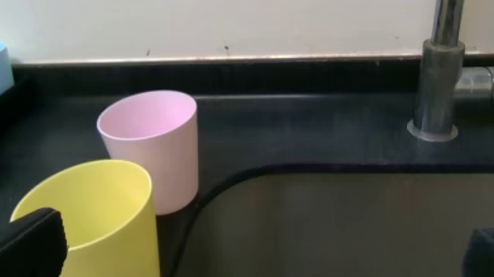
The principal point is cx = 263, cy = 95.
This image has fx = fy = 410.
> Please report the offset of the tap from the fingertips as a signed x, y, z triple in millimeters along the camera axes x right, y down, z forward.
(171, -48, 283)
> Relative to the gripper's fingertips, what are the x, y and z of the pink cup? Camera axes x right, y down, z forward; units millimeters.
(-99, -11, 251)
